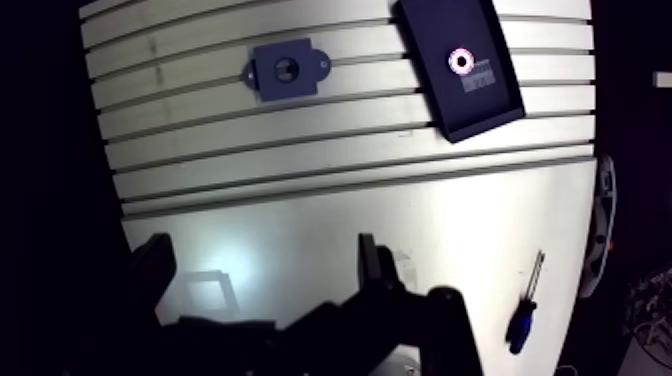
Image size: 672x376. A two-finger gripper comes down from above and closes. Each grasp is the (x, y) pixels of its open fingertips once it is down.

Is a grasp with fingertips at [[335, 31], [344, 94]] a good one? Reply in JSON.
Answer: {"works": false, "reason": "misses"}

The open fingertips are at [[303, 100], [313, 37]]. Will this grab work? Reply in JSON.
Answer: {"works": true}

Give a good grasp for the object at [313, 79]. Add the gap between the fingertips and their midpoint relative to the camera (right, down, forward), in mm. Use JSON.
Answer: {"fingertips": [[291, 36], [300, 101]], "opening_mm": 90, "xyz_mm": [-48, -172, 487]}

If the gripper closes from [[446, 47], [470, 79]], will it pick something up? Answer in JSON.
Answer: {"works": true}

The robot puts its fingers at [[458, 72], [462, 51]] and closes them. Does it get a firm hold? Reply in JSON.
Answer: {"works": false, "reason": "too_narrow"}

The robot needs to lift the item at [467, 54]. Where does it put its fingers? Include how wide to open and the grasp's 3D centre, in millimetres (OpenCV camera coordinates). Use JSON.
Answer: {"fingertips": [[457, 41], [462, 82]], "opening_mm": 58, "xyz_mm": [178, -190, 487]}

